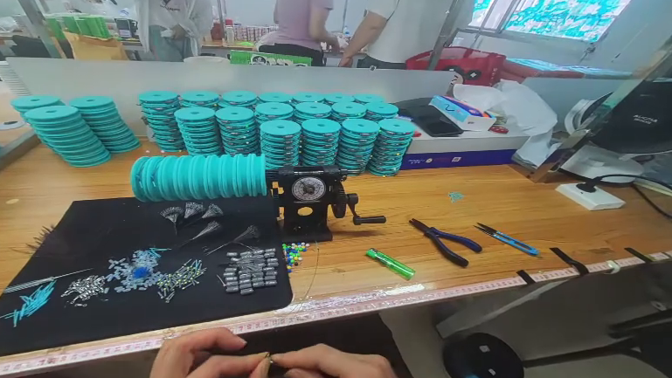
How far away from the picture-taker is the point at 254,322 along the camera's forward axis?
1.182 ft

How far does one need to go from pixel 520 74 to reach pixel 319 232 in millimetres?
1381

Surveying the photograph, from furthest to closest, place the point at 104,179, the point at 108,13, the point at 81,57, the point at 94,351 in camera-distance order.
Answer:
the point at 108,13
the point at 81,57
the point at 104,179
the point at 94,351

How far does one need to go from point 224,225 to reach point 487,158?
2.299ft

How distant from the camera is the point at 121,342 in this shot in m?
0.321

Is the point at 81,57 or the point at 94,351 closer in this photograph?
the point at 94,351

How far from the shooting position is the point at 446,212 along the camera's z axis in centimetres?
58.2

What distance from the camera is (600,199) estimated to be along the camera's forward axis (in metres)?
0.682

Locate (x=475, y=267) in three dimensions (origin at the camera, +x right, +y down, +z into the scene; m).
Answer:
(0.224, 0.165, 0.483)

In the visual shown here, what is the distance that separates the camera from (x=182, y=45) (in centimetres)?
151.7

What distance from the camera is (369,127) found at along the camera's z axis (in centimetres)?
57.3

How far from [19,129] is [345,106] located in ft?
2.794

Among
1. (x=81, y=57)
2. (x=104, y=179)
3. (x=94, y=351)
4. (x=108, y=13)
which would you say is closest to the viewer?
(x=94, y=351)

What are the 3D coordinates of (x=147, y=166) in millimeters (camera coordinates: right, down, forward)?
(-233, -36, 321)

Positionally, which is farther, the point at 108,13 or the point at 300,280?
the point at 108,13

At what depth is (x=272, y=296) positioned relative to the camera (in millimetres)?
386

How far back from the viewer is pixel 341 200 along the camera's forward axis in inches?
17.06

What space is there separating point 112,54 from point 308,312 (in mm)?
1001

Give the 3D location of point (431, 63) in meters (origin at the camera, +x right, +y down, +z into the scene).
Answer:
(0.363, -0.635, 1.015)

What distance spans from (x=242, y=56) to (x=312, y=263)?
1115mm

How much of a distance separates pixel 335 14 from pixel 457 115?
2970 millimetres

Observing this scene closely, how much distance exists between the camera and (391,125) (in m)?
0.589

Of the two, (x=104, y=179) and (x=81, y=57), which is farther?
(x=81, y=57)
